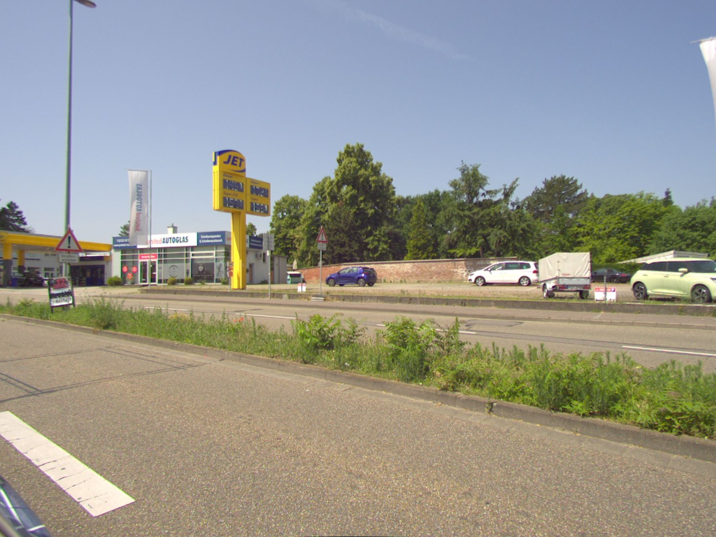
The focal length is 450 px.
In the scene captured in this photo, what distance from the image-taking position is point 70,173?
14.4 metres

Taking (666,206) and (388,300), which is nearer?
(388,300)

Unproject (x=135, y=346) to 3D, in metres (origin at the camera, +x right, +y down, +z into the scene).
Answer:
(-4.70, 1.60, 9.42)

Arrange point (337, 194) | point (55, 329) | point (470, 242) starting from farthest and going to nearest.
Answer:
point (337, 194)
point (470, 242)
point (55, 329)

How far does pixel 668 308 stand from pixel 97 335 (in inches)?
626

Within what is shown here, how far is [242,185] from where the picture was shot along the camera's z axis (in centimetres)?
2642

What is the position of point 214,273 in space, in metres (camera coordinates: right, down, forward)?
(-12.72, 0.43, 39.47)

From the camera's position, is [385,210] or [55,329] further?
[385,210]

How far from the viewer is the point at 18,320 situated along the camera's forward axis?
14.5 m

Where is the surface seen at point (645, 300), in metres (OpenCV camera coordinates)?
(9.27, 0.98, 14.47)

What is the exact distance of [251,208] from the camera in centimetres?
2698

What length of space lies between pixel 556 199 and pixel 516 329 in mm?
77088

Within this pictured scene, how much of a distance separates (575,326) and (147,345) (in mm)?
10463

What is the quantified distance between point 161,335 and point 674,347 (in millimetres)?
10184

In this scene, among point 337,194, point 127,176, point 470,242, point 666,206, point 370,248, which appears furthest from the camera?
point 666,206

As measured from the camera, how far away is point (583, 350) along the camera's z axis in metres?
8.03

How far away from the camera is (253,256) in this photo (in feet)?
144

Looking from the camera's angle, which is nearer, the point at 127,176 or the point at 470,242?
the point at 127,176

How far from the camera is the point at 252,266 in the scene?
44.1 m

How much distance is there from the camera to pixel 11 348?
9.19 m

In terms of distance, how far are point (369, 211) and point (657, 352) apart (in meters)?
52.7

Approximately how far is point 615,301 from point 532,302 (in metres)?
2.48

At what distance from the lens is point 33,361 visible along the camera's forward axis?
7792 millimetres
